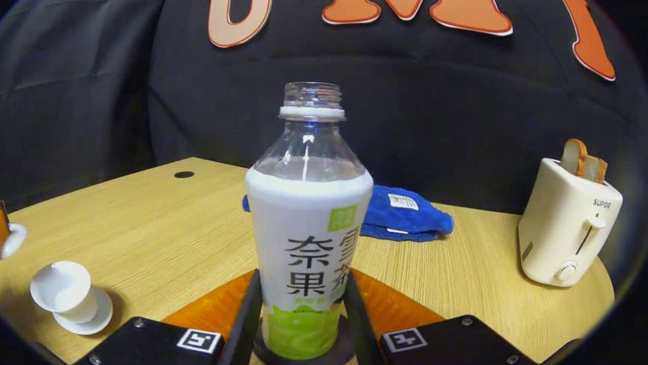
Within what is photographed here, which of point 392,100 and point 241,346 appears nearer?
point 241,346

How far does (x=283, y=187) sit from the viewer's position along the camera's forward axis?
8.0 cm

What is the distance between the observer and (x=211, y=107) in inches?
22.08

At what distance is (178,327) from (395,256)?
274 millimetres

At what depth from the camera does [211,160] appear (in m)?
0.63

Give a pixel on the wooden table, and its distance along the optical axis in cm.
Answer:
(170, 225), 29.2 cm

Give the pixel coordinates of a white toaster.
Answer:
(565,233)

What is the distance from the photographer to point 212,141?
602 millimetres

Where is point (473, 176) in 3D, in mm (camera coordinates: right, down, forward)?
(279, -8, 380)

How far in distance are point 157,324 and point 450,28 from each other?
509mm

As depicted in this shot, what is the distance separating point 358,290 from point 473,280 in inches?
8.25

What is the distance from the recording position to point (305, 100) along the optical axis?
8.4cm

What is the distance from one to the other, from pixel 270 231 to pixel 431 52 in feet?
1.33

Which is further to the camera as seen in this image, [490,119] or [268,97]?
[268,97]

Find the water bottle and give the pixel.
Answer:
(307, 233)

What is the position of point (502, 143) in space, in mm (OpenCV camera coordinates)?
(322, -72, 334)

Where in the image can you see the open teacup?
[63, 288]

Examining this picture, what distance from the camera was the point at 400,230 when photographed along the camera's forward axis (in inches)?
12.88

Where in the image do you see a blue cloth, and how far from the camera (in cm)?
(411, 216), 33.5 cm

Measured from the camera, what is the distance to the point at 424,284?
22.9cm

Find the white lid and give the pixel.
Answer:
(11,242)

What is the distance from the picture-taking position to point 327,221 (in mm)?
83
